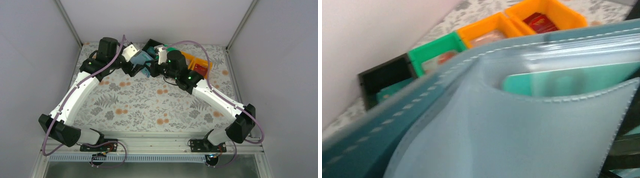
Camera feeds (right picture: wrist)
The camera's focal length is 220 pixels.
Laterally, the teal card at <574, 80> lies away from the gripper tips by 3.1 centimetres right.
